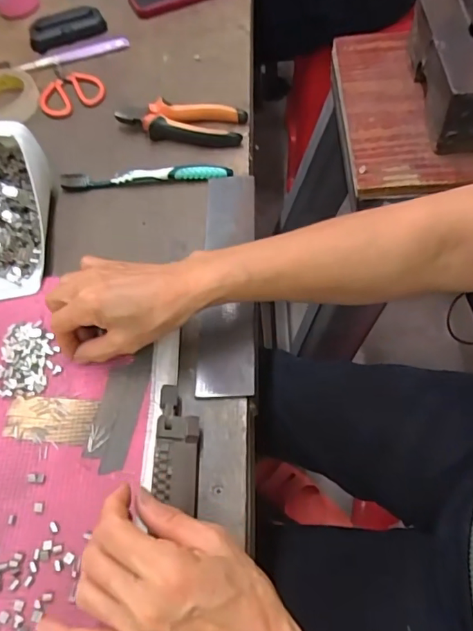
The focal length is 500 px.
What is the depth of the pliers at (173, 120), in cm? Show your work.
Opposite edges: (116, 111), (246, 123)
True span parallel to the image plane ≈ 15.1 cm
Span in pixels = √((246 − 116)² + (123 − 111)²) = 131 px
Depth = focal length × true span ÷ span in pixels = 500 × 15.1 ÷ 131 = 57.6 cm
